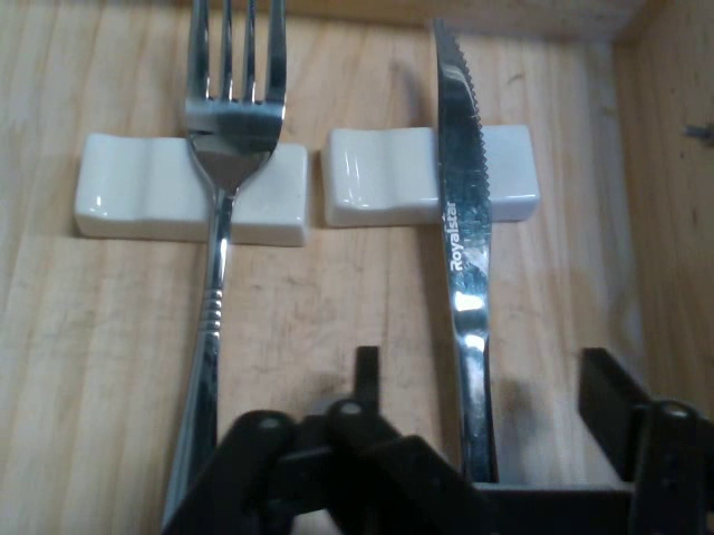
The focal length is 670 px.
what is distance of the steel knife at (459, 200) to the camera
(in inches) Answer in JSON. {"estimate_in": 9.2}
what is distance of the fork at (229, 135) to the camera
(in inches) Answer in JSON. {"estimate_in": 8.6}
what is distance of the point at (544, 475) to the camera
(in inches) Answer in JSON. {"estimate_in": 8.7}
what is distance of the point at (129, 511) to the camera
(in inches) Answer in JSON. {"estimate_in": 8.1}
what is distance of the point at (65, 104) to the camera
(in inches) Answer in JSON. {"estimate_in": 9.8}
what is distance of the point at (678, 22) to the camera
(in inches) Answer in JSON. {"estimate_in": 9.6}
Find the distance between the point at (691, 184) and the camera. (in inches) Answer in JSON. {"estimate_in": 9.0}
